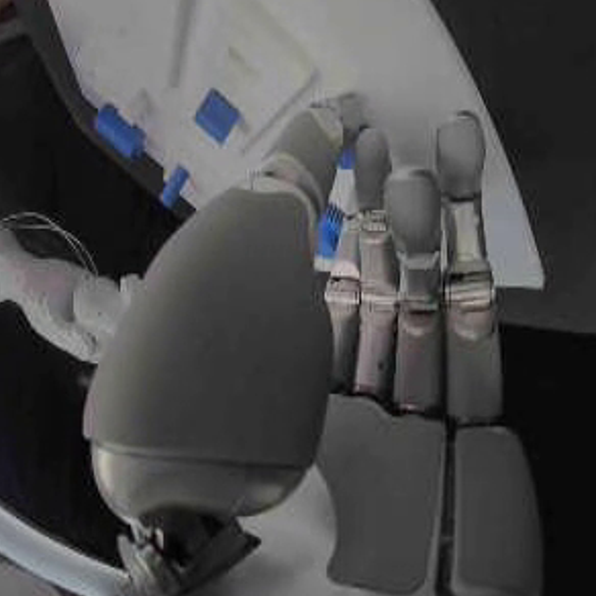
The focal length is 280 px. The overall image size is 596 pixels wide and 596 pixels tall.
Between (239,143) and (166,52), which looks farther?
(239,143)

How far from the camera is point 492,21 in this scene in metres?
0.056

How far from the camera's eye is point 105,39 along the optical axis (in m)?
0.133

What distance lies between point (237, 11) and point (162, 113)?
0.159 m

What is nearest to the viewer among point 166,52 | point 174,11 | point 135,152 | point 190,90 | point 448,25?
point 448,25

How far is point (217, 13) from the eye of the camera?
3.46 inches

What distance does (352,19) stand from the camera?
7.7 centimetres

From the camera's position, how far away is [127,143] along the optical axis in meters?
0.265

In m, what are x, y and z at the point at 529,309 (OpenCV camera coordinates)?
(0.179, 0.016, 0.174)

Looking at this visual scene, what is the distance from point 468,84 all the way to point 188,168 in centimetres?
25.1

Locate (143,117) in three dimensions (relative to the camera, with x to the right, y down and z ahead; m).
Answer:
(-0.159, -0.141, 0.231)

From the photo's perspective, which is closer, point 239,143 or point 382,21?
point 382,21

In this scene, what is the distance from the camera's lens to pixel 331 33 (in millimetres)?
86

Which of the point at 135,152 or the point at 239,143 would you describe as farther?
the point at 135,152

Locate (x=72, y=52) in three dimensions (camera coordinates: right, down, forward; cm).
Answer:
(-22.6, -18.0, 17.2)

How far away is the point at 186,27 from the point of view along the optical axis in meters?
0.108

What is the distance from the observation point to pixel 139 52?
0.436 ft

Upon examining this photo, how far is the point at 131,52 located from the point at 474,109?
0.670 ft

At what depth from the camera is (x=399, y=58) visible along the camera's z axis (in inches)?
3.24

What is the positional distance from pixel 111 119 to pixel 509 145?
14.29 inches

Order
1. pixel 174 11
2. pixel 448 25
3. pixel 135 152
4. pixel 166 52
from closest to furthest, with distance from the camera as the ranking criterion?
1. pixel 448 25
2. pixel 174 11
3. pixel 166 52
4. pixel 135 152
